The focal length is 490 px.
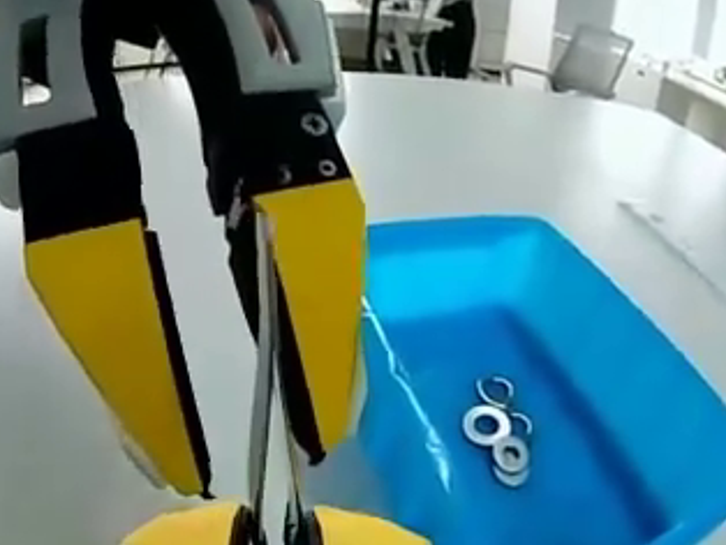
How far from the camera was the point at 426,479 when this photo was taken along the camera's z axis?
5.02 inches

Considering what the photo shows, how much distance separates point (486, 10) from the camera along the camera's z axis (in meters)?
4.03

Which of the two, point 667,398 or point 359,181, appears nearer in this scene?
point 667,398

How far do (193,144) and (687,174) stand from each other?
2.060 feet

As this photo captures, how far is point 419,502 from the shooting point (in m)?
0.13

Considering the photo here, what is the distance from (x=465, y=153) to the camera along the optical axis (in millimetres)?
457

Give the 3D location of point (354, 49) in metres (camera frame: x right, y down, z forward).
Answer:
(-0.009, -1.240, 2.530)

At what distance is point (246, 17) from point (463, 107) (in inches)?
22.15

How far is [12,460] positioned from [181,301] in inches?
4.56

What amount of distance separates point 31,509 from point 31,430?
3.7 centimetres

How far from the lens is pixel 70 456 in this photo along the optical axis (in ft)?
0.49

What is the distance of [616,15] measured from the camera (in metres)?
3.70

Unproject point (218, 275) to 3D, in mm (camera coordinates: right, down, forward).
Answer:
(-77, 2, 253)

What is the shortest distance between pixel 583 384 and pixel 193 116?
1.484 ft

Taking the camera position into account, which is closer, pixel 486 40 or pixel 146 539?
pixel 146 539

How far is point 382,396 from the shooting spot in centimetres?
15.5

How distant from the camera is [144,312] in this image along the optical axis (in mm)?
69

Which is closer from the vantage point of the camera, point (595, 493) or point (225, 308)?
point (595, 493)

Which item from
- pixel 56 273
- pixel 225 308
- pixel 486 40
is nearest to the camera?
pixel 56 273

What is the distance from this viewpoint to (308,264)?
0.278ft

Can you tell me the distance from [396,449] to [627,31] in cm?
511.6

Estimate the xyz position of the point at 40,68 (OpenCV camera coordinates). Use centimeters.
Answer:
(-6.3, -4.3, 7.7)

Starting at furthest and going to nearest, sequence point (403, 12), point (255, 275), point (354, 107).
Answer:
point (403, 12), point (354, 107), point (255, 275)
